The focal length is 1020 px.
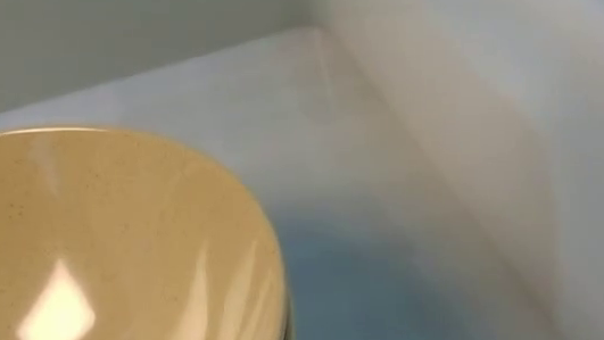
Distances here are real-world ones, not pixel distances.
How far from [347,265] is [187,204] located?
0.380ft

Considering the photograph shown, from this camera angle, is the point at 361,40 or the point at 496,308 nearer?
the point at 496,308

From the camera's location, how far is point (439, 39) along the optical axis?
0.463 meters

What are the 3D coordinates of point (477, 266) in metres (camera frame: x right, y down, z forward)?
(0.078, 0.043, 0.455)

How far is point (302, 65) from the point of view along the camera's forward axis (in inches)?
23.97

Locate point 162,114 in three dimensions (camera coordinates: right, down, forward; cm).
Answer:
(-8.0, -3.2, 58.8)

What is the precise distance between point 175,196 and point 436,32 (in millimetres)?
155

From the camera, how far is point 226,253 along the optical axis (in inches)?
14.12

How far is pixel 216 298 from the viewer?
1.189 feet

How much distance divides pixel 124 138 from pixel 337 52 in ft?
0.805

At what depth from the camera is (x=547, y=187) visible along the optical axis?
39.9cm

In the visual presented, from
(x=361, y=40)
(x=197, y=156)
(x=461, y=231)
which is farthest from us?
(x=361, y=40)

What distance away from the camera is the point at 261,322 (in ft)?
1.053

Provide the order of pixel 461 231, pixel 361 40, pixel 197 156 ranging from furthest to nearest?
pixel 361 40, pixel 461 231, pixel 197 156

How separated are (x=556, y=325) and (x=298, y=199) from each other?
0.146 meters

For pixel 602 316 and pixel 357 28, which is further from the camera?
pixel 357 28

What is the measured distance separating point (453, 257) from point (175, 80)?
0.751 feet

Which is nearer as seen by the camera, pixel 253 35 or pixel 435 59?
pixel 435 59

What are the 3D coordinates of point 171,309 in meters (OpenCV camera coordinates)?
(-0.048, 0.051, 0.382)

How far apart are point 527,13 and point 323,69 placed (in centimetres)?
23.5

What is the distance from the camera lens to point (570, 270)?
39.8 cm

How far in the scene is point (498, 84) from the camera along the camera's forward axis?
0.415m

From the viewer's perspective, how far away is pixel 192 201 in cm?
37.4
